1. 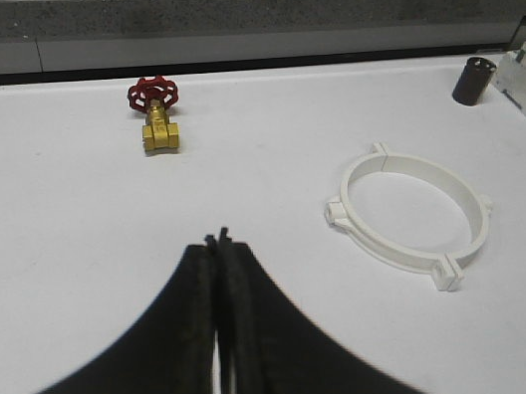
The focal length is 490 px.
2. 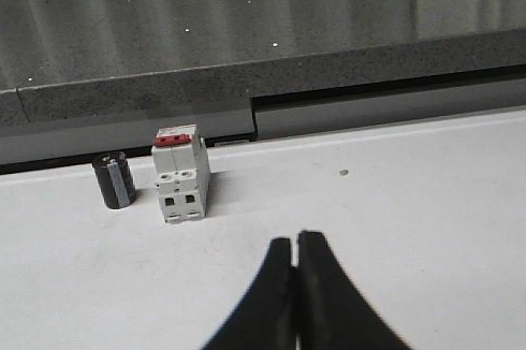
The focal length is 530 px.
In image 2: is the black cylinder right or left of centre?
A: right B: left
B
